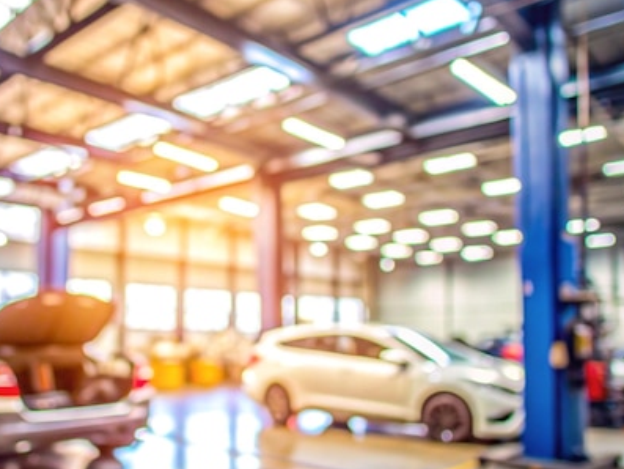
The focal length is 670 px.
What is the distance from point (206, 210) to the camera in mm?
19196

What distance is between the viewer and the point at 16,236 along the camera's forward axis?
16.4 metres

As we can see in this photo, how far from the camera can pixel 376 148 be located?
10434 mm

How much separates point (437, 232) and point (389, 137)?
12120 millimetres

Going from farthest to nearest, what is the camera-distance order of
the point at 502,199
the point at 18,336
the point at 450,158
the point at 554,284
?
1. the point at 502,199
2. the point at 450,158
3. the point at 554,284
4. the point at 18,336

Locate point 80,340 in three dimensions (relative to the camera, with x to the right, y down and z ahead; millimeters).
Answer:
(-2130, 979, 5985)

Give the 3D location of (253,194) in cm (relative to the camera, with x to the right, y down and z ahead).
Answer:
(-105, -72, 1190)

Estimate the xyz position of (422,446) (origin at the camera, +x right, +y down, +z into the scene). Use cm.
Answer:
(124, 240, 777)

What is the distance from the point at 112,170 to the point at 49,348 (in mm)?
9173

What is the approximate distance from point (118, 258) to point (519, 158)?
538 inches

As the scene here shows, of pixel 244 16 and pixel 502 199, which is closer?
pixel 244 16

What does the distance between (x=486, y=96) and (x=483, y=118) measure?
1.28 feet

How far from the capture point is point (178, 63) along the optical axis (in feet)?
28.6

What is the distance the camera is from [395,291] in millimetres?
29085

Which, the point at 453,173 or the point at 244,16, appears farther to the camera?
the point at 453,173

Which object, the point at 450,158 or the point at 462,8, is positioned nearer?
the point at 462,8

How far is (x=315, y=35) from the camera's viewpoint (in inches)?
298

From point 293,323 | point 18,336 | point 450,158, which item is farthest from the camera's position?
point 293,323

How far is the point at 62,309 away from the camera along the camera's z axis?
5.44 meters

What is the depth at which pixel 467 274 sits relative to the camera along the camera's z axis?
91.4 ft

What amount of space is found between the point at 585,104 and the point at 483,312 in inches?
840

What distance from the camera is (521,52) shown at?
7017 mm

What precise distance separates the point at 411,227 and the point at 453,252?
5577mm
